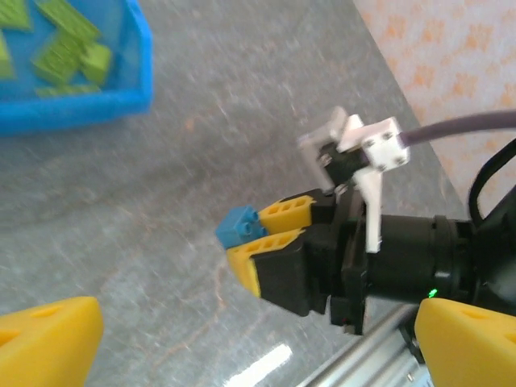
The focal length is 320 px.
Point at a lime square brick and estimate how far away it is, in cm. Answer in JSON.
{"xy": [14, 18], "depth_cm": 35.1}
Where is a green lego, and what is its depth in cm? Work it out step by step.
Pixel: (95, 60)
Endpoints: (89, 80), (102, 45)
Size in pixels = √((102 − 89)² + (80 − 45)²) = 37 px
Real size ≈ 4.3 cm
Distance = focal length × real size ÷ size in pixels = 320 × 4.3 ÷ 37 = 37.2 cm
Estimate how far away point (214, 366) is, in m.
0.34
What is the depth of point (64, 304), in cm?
8.3
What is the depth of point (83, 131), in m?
0.36
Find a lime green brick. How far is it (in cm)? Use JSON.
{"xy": [56, 64], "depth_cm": 35.3}
